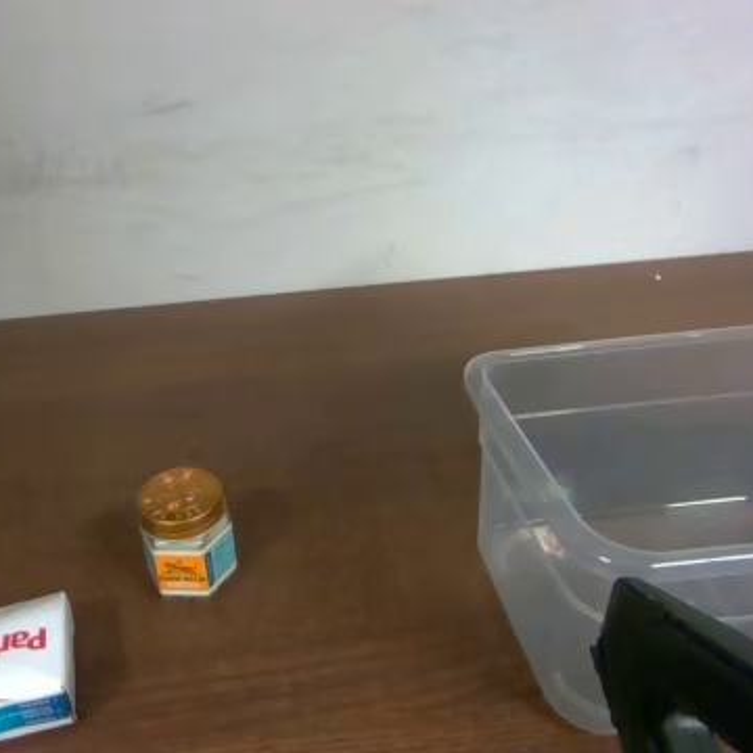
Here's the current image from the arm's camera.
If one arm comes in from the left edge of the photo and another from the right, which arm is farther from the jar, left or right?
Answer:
Right.
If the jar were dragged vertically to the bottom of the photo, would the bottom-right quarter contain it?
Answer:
No.
